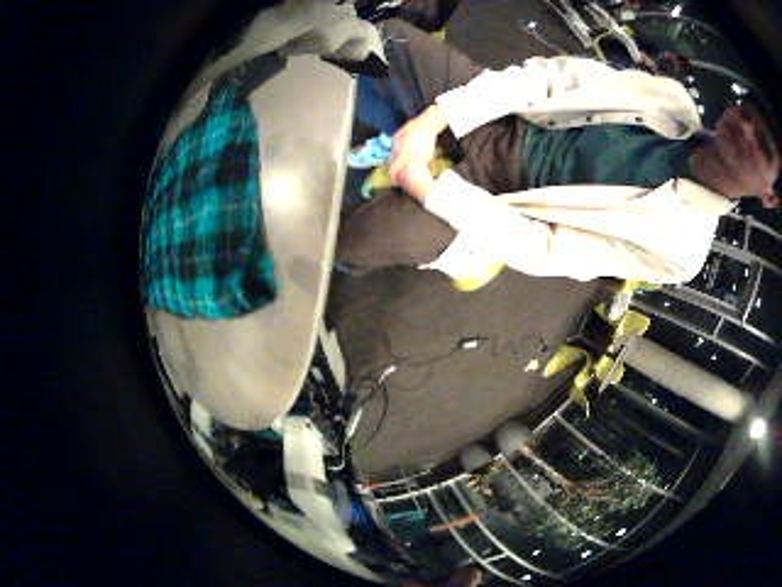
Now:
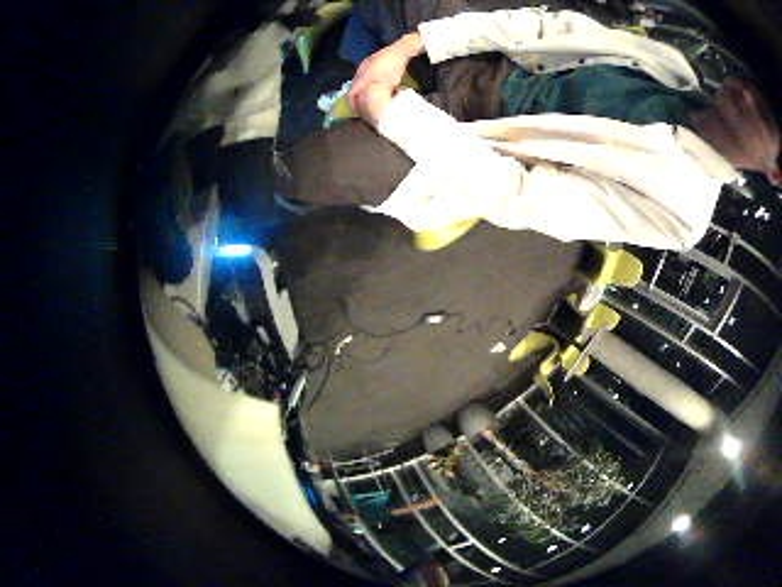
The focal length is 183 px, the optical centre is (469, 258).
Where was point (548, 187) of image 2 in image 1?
[570, 244]
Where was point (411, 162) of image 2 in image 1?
[455, 231]
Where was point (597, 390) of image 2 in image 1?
[634, 397]
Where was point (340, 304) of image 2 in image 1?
[383, 338]
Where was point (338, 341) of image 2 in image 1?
[381, 372]
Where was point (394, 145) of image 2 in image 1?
[439, 217]
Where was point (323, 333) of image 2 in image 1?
[368, 367]
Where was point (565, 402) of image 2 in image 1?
[603, 412]
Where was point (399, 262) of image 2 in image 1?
[435, 296]
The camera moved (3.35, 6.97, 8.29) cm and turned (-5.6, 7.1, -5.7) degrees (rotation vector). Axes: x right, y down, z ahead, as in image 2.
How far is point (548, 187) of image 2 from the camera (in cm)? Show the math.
In image 1: (570, 244)
Lens distortion: too large to triangulate
Estimated depth ≈ 26.1 cm
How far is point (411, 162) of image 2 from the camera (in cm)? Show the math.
In image 1: (455, 231)
Lens distortion: too large to triangulate
Estimated depth ≈ 30.1 cm
